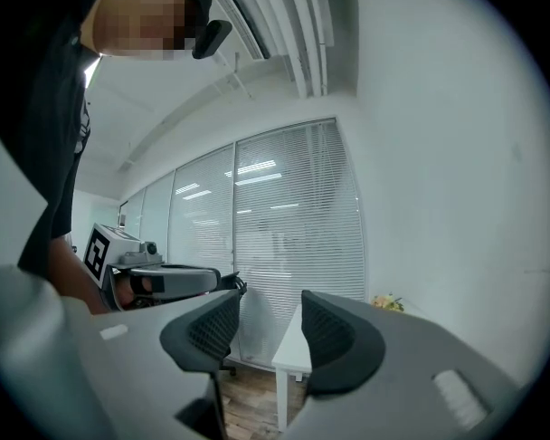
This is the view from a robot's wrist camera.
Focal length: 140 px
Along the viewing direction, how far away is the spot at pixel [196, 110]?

The camera is 191.9 centimeters from the spot at pixel [196, 110].

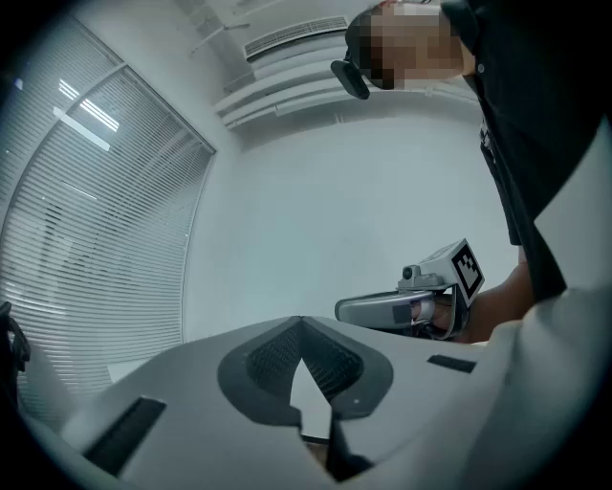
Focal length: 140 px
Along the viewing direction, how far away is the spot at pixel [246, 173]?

The camera is 130.1 centimeters from the spot at pixel [246, 173].

